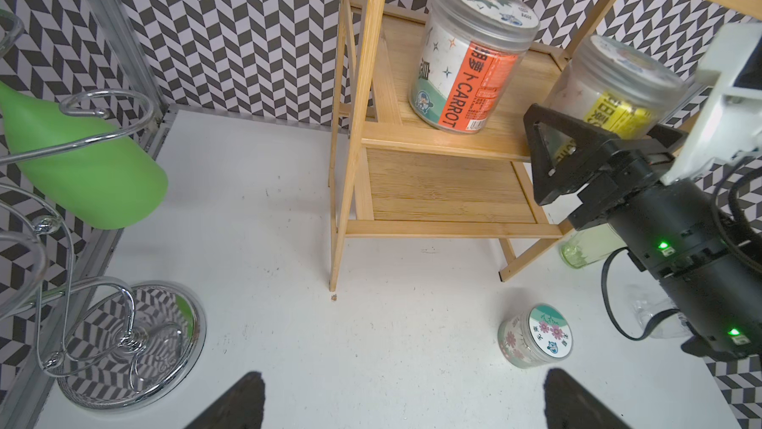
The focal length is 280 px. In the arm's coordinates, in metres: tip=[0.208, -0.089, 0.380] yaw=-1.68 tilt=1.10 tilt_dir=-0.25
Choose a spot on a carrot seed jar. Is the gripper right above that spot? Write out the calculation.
Carrot seed jar: at (483, 25)
Where the gripper would land: (322, 417)
Error right in the picture ≈ 0.057 m
Error up in the picture ≈ 0.198 m
Picture right, in the arm's axes = (cos(yaw), sin(yaw)) = (cos(-1.68), sin(-1.68)) = (-0.109, -0.994)
Picture up, in the arm's axes = (-sin(yaw), cos(yaw)) = (0.994, -0.109)
Move = error right × picture right + error up × picture up = 0.057 × (-0.109, -0.994) + 0.198 × (0.994, -0.109) = (0.191, -0.078) m
Target = tip + move = (0.208, -0.089) + (0.191, -0.078) = (0.399, -0.167) m
Length of the move = √(0.191² + (-0.078)²) = 0.206 m
Lined up (within 0.02 m)? 0.206 ≥ 0.02, so no
